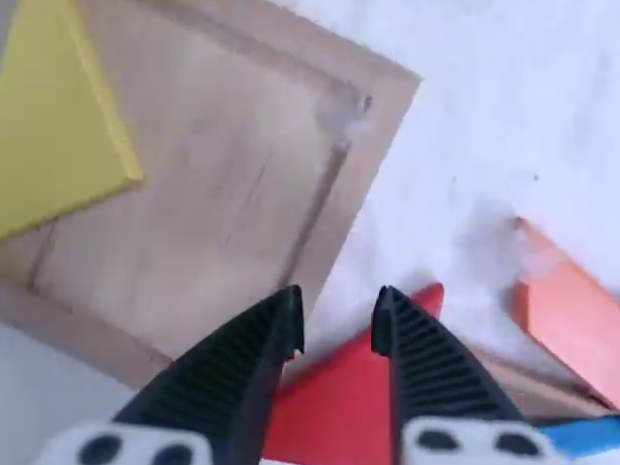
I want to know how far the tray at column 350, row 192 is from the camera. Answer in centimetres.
13.8 cm.
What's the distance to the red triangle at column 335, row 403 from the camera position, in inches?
5.8 in.
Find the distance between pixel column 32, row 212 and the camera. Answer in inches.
5.7 in.
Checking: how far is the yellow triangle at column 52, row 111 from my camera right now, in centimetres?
13.8 cm.
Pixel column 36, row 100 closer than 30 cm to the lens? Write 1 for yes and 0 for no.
1
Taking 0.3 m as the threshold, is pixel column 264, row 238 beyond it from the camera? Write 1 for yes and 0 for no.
0
